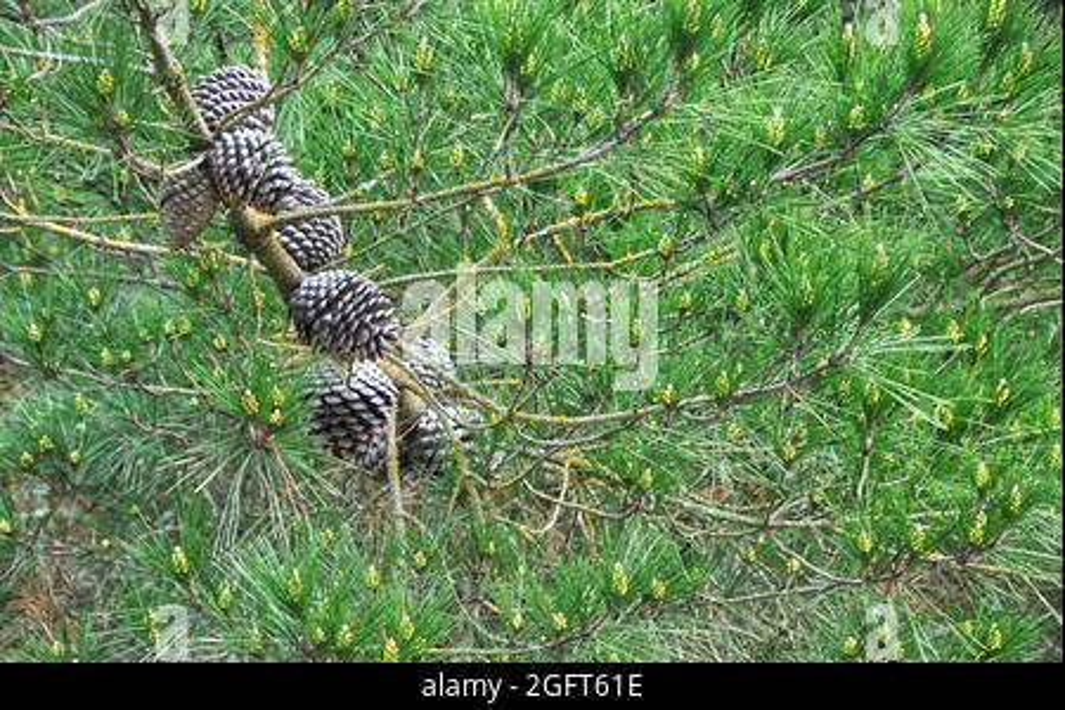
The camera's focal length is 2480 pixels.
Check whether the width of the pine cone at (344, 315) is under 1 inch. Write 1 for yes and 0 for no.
0

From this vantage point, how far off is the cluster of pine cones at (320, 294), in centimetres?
195.4 centimetres

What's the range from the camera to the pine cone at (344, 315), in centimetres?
194.8 centimetres

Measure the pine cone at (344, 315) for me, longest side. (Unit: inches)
3.5 inches

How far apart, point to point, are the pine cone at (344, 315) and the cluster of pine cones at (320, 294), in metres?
0.026 metres

